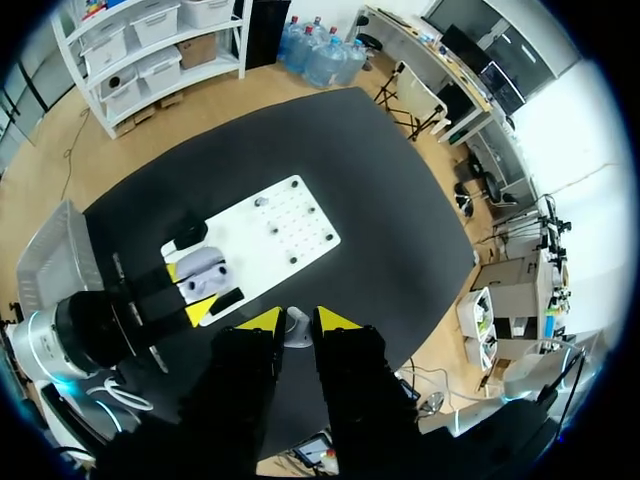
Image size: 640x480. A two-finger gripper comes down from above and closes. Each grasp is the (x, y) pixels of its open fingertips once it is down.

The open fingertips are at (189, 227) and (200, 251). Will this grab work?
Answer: Yes

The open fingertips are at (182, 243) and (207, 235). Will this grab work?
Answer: No

